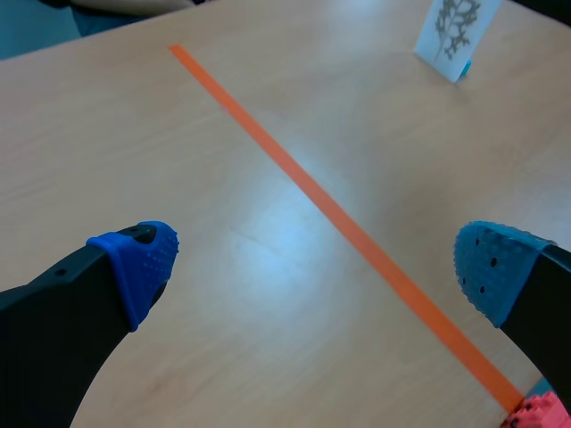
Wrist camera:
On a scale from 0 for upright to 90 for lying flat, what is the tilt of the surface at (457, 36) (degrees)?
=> 2°
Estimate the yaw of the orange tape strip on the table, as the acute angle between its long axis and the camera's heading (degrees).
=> 38°
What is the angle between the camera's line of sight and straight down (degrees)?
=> 35°
